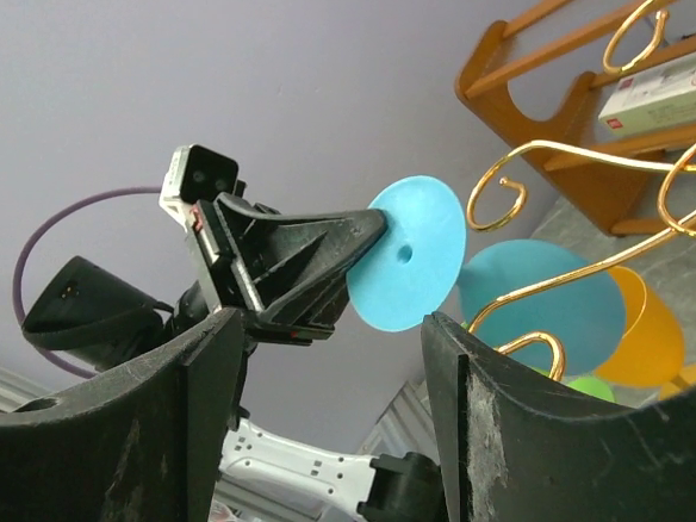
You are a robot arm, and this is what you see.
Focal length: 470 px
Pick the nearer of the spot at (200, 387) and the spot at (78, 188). The spot at (200, 387).
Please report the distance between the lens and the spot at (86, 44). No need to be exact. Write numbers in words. Sixty centimetres.
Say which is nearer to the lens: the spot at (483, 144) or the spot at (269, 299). The spot at (269, 299).
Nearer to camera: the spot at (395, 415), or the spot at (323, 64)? The spot at (323, 64).
